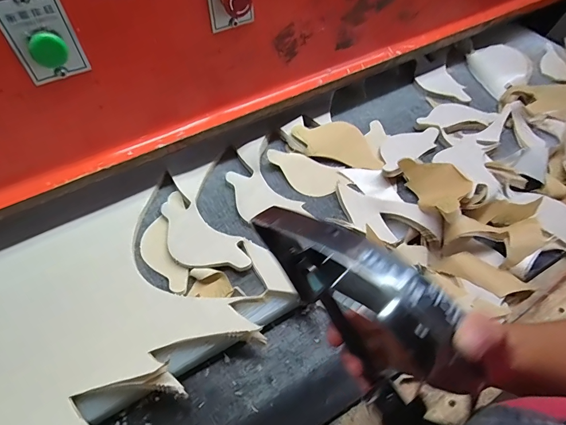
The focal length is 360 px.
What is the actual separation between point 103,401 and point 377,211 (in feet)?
1.424

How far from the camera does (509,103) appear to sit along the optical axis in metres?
0.664

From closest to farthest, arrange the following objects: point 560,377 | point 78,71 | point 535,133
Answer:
point 560,377 < point 78,71 < point 535,133

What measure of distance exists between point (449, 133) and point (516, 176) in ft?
0.436

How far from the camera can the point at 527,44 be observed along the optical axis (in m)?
0.800

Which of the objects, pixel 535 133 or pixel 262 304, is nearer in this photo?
pixel 262 304

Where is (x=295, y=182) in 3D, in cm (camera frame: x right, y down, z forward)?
(2.1, -4.9, 59.5)

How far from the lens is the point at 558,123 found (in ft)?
2.130

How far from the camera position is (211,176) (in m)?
0.606

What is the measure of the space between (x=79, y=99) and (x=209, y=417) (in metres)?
0.415

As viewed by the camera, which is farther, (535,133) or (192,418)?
(535,133)

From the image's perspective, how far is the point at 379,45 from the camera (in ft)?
2.076

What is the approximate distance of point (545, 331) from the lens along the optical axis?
310 millimetres

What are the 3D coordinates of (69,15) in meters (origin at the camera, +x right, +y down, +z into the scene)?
(-0.217, -0.200, 0.367)

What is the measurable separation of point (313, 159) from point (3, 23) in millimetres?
431

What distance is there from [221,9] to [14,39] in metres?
0.223

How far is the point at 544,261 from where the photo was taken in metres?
0.528

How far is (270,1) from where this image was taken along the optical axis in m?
0.468

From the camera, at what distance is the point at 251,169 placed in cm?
59.3

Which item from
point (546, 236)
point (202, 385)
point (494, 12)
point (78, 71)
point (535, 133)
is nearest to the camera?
point (78, 71)

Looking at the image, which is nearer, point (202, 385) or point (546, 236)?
point (202, 385)

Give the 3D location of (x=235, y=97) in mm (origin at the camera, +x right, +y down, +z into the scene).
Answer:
(-80, -192, 606)

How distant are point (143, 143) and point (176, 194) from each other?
92 millimetres
